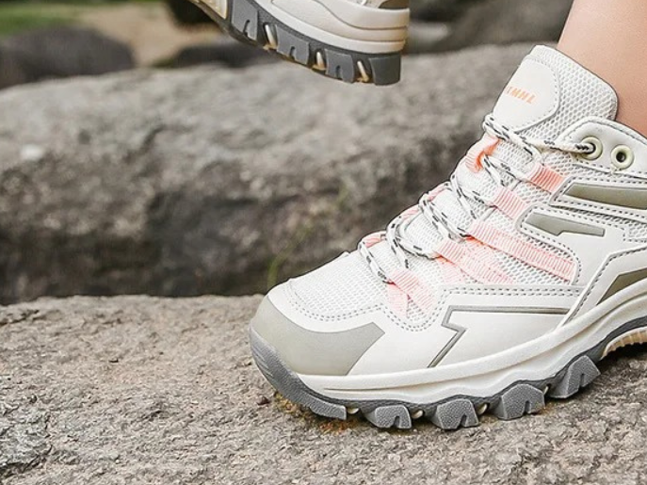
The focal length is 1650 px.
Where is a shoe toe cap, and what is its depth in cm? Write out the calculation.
Position in the image: (312, 340)
Edge pixels: (250, 323), (363, 354)
Size in the image = √((363 - 250)² + (354 - 323)²) = 117 px
Physical size ≈ 5.3 cm
Depth = focal length × physical size / size in the image = 1650 × 5.3 / 117 = 74.7 cm
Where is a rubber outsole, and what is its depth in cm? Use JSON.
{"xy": [570, 374], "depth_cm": 75.4}
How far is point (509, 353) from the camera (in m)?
0.74
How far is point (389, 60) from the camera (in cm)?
88.7
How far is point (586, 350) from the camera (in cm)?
75.9
